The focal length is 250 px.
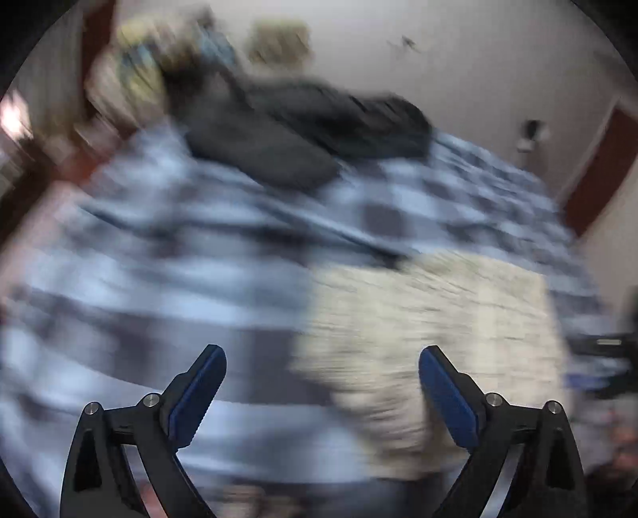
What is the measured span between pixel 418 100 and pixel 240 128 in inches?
74.82

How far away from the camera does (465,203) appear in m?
0.50

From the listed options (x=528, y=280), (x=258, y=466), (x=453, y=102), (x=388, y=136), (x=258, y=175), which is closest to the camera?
(x=258, y=466)

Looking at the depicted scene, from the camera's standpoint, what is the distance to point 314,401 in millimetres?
204

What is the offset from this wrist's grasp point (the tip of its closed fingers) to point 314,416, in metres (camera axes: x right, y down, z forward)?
(-0.009, 0.092, 0.066)

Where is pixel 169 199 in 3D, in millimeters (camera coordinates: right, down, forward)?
(-244, -121, 320)

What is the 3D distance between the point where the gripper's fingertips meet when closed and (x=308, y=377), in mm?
107

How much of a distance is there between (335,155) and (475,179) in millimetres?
478

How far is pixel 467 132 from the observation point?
165.4 cm

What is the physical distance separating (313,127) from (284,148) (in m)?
0.12

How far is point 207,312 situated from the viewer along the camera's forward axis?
0.758ft

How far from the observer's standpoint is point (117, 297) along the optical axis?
0.21 meters

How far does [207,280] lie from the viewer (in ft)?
0.82

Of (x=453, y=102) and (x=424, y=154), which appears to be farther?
(x=453, y=102)

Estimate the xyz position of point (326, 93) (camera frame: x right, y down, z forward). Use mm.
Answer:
(5, -418, 449)

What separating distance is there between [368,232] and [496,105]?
7.407ft

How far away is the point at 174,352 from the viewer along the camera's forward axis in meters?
0.20

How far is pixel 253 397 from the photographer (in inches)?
7.70

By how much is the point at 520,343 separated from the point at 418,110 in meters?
0.66

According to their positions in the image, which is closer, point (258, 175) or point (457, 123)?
point (258, 175)

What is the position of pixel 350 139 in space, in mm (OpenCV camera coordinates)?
(58, -302, 483)

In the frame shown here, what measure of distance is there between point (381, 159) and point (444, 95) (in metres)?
1.78

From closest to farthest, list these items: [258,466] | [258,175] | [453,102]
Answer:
1. [258,466]
2. [258,175]
3. [453,102]

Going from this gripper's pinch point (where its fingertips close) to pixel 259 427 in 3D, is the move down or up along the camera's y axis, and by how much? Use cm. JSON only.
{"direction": "down", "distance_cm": 9.7}

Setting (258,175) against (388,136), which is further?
(388,136)

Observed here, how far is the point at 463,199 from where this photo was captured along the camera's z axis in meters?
0.51

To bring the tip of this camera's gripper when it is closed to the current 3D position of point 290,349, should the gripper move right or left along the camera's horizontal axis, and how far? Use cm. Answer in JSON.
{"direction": "left", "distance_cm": 3.2}
